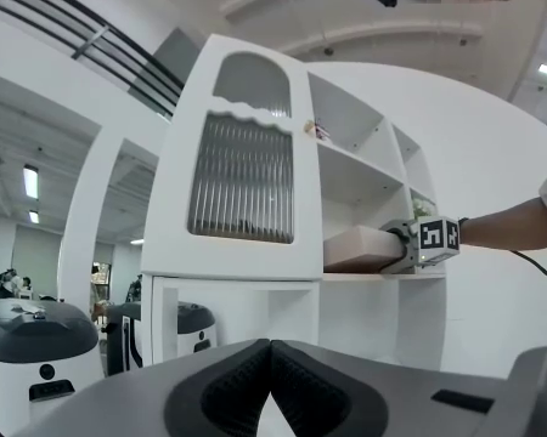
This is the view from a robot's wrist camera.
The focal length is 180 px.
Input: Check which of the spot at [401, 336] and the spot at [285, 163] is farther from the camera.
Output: spot at [401, 336]
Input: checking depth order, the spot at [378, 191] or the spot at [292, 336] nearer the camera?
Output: spot at [292, 336]
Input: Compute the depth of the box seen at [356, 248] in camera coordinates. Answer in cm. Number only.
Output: 32.8
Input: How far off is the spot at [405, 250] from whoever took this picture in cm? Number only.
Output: 36.7
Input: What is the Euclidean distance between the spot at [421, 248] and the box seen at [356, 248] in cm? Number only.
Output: 13.7
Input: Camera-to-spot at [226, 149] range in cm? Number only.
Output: 32.2
